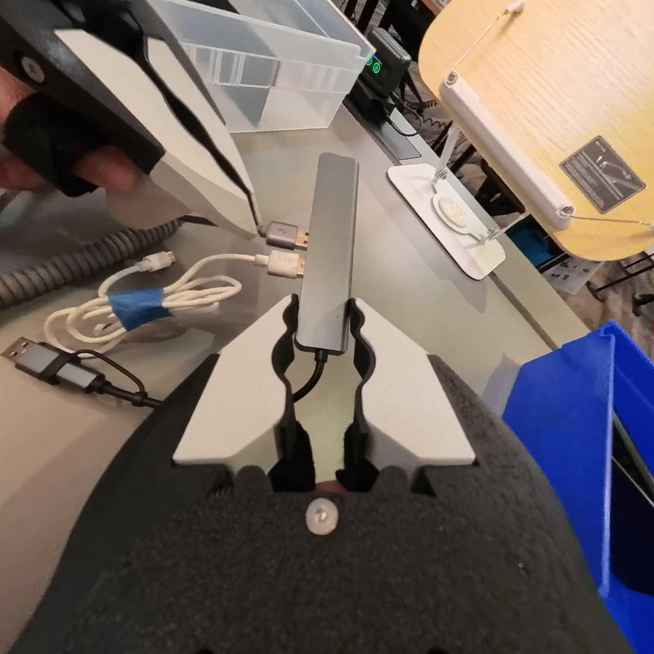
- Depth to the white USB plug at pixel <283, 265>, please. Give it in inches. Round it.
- Somewhere near 6 inches.
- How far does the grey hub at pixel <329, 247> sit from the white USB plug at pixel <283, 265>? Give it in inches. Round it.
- It comes to 1 inch.
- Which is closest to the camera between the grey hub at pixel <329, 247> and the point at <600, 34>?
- Going with the grey hub at pixel <329, 247>.
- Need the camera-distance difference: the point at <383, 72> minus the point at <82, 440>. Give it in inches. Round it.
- by 12 inches
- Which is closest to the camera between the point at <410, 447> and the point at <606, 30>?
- The point at <410, 447>, I think.
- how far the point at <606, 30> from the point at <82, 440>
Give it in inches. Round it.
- They're about 21 inches apart.
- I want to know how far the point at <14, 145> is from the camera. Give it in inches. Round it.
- I'd say 4 inches.
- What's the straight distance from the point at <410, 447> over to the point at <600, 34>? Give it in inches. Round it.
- I'd say 18 inches.
